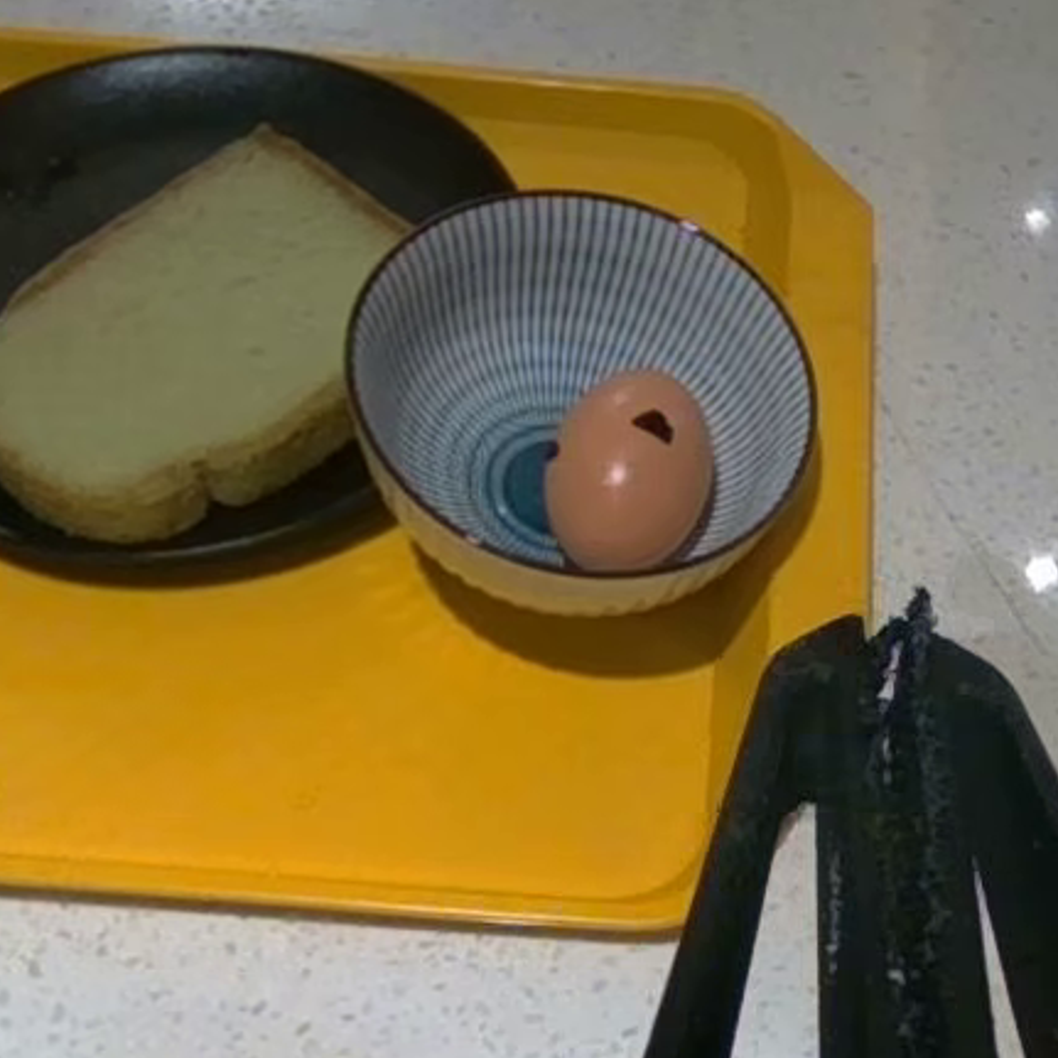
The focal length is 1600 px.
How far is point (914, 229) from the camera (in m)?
0.52
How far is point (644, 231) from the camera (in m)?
0.41
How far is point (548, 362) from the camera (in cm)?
42.4
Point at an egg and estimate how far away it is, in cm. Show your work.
Pixel: (637, 462)
Endpoints: (628, 371), (628, 570)
Size in the image = 570 - 371 = 199 px
Physical size ~ 5.0 cm
Distance = focal length * physical size / size in the image = 1600 * 5.0 / 199 = 40.2 cm
